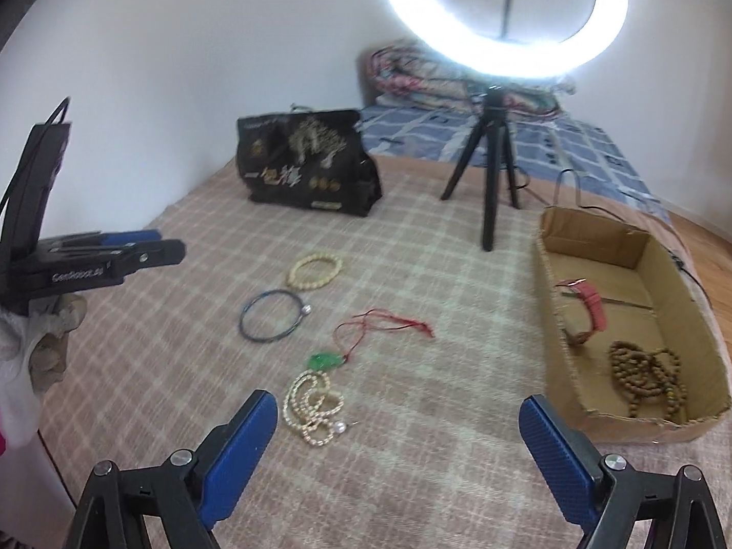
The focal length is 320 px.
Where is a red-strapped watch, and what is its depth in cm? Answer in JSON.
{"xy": [586, 291], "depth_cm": 22.9}
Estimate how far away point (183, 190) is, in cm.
53.4
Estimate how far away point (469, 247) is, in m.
0.38
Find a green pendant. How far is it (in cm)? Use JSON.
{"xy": [323, 360], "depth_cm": 26.1}
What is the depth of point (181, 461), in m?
0.06
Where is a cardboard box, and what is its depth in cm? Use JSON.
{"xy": [619, 258], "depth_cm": 33.5}
